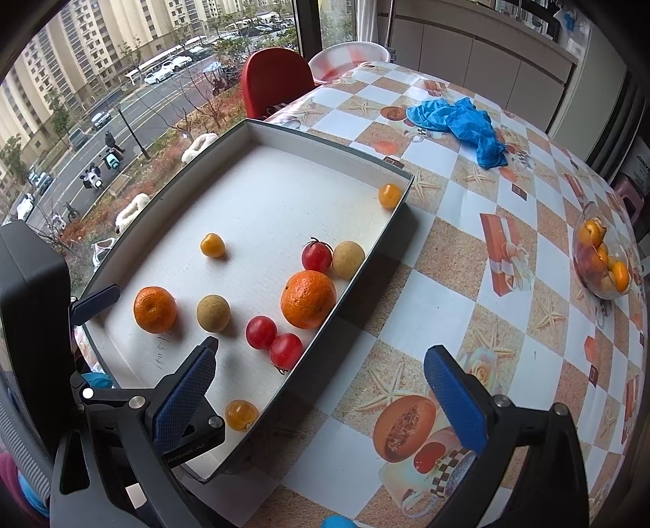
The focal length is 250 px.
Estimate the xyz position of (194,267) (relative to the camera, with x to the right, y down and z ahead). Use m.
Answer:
(-0.110, -0.009, 0.202)

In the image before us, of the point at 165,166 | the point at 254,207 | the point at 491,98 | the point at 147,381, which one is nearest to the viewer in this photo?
the point at 147,381

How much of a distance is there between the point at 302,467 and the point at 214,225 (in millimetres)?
219

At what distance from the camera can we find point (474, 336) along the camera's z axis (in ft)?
0.546

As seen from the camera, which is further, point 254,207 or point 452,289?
point 254,207

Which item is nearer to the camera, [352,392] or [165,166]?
[352,392]

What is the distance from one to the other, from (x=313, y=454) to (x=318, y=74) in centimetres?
134.3

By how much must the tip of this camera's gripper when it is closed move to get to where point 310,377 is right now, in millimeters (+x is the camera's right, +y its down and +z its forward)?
(-7, 33, 37)

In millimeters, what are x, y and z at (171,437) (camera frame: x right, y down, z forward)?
(-52, 56, 63)

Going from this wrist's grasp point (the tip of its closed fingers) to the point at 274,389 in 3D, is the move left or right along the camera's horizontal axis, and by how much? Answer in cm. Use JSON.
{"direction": "left", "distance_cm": 3.2}

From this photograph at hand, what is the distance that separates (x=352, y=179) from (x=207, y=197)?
15.3 cm

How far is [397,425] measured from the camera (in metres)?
0.146

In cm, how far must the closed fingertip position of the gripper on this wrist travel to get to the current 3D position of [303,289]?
3.9

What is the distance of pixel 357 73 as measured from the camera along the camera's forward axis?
1.214 feet

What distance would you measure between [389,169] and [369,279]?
4.05 inches

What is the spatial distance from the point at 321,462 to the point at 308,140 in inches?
11.22

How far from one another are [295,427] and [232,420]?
0.144ft

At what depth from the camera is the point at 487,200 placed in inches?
8.78

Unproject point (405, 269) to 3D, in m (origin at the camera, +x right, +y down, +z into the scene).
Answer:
(0.070, -0.007, 0.196)

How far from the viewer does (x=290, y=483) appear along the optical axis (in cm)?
13.2

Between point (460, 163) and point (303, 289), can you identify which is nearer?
point (303, 289)

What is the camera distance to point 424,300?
183 mm

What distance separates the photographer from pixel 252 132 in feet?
0.844

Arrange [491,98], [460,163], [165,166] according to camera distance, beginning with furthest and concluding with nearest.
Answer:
1. [165,166]
2. [491,98]
3. [460,163]

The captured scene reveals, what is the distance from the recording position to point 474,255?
196mm

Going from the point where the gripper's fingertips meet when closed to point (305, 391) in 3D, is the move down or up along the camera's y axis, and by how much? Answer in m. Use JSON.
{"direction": "down", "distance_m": 0.043}

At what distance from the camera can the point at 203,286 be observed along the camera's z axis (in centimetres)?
19.4
